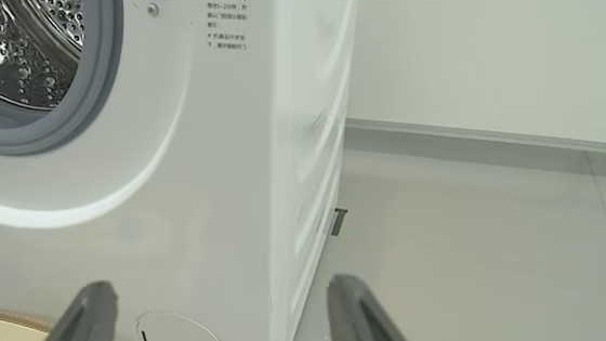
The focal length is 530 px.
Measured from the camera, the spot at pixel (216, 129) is 429mm away.
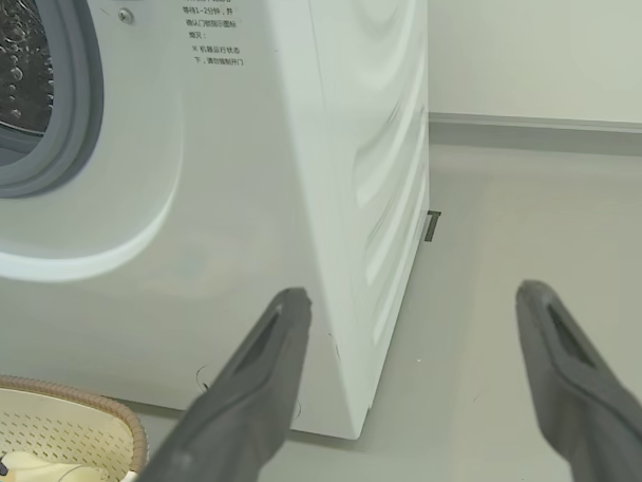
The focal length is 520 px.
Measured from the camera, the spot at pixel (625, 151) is 931mm away.
